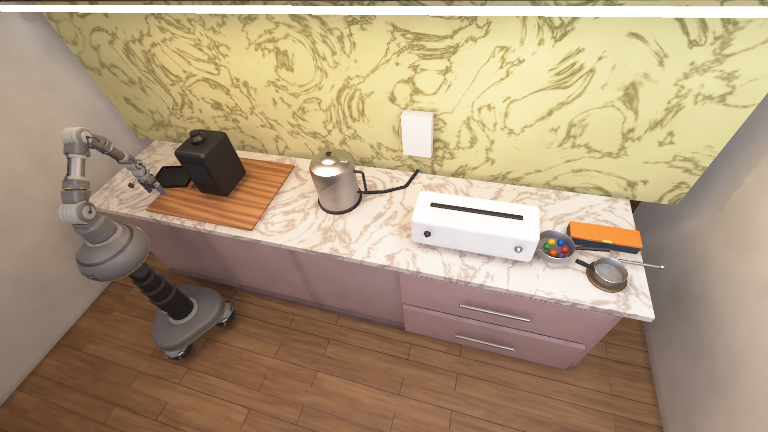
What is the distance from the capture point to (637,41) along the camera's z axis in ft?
4.528

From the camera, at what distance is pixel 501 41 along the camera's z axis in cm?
152.1

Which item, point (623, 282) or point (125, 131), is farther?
point (125, 131)

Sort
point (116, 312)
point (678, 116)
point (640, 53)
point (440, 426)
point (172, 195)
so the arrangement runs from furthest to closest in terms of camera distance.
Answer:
1. point (116, 312)
2. point (172, 195)
3. point (440, 426)
4. point (678, 116)
5. point (640, 53)

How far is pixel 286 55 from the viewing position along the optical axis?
1.876 metres

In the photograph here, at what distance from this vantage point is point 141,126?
8.891 feet

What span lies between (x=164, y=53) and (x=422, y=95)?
5.268 feet

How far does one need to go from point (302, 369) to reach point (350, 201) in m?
1.230

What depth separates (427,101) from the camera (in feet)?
6.046

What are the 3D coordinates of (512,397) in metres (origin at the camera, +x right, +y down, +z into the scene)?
(0.787, 1.112, 2.114)

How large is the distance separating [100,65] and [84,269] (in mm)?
1473

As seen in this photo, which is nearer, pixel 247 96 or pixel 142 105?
pixel 247 96

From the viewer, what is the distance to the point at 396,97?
1.878 meters

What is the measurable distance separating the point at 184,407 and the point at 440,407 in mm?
1654

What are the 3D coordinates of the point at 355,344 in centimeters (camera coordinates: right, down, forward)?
(-20.0, 90.1, 241.8)

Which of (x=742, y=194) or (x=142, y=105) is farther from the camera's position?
(x=142, y=105)

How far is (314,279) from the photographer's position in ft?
7.554

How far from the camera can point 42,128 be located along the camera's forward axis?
7.699 ft

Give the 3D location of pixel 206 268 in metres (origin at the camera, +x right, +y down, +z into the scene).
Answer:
(-1.398, 0.414, 2.718)

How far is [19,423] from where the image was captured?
89.63 inches

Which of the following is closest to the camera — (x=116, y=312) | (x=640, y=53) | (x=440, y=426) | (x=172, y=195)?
(x=640, y=53)

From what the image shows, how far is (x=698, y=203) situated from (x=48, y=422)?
4.240 m

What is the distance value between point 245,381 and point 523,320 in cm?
183.1
